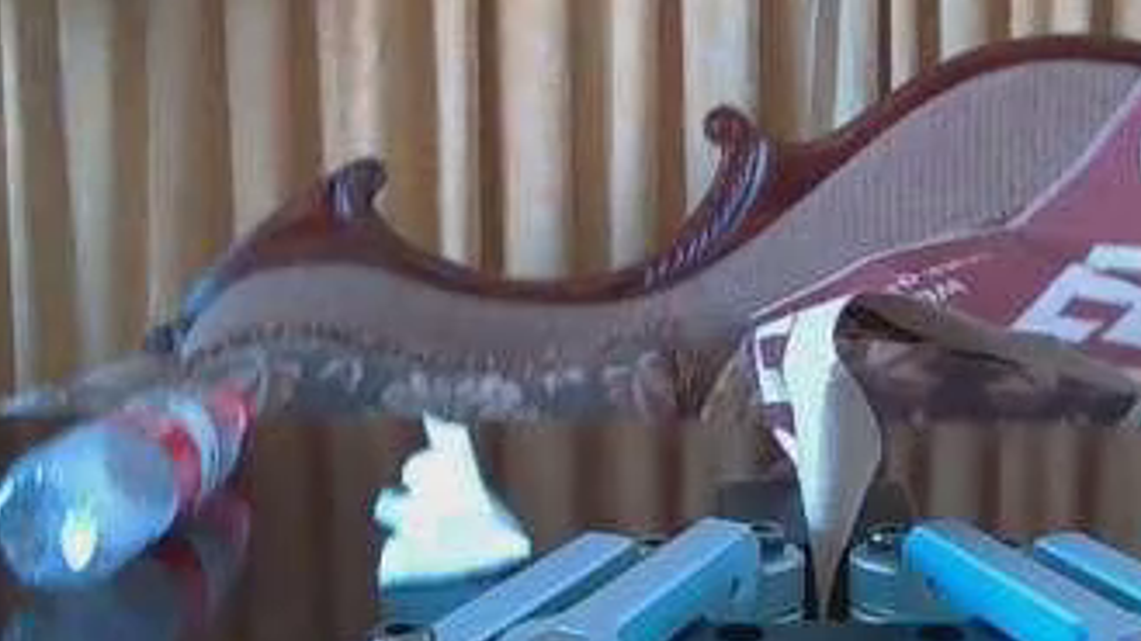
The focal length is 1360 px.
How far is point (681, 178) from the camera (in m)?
2.609
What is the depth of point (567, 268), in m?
2.604
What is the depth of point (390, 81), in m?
2.609
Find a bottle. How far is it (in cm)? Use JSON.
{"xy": [88, 497], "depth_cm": 59.7}
